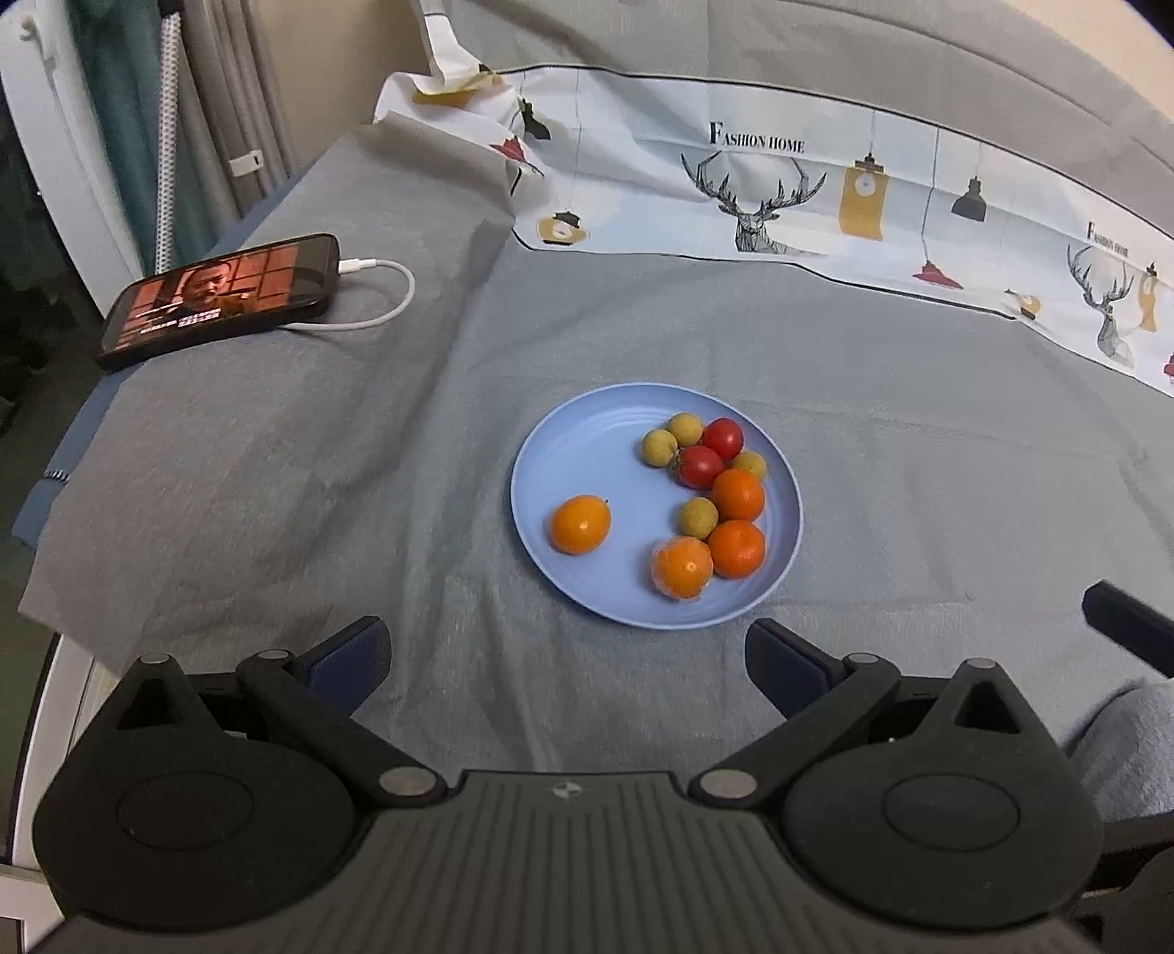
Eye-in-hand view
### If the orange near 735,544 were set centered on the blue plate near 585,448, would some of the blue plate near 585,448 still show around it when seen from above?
yes

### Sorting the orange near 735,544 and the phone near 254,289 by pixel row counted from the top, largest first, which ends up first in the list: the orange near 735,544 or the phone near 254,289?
the orange

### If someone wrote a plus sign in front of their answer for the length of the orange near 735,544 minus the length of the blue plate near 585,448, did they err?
yes

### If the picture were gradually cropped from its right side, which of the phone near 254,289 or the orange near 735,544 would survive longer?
the phone

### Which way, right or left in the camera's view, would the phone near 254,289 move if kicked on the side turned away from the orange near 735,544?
right

